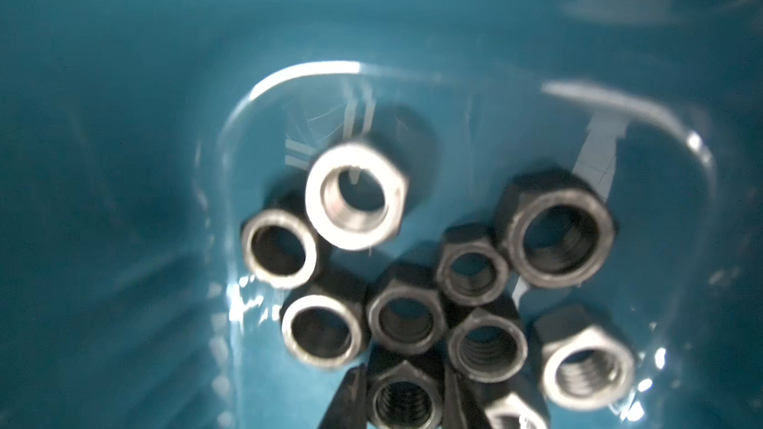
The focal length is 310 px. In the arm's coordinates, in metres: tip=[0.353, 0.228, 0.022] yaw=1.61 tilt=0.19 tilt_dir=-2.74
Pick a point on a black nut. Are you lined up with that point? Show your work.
Black nut: pixel (404, 401)
Where the gripper would land: (410, 383)
Error right in the image ≈ -0.002 m
Error up in the image ≈ -0.001 m
Image right, in the arm's axes = (cos(yaw), sin(yaw)) = (cos(1.61), sin(1.61)) = (-0.039, 0.999)
Image up, in the arm's axes = (-sin(yaw), cos(yaw)) = (-0.999, -0.039)
Move = error right * image right + error up * image up = -0.002 * (-0.039, 0.999) + (-0.001) * (-0.999, -0.039) = (0.001, -0.002) m
Target = tip + move = (0.353, 0.228) + (0.001, -0.002) = (0.354, 0.226) m
Distance to move = sqrt(0.001^2 + (-0.002)^2) = 0.002 m
Lined up (within 0.02 m)? 0.002 < 0.02, so yes
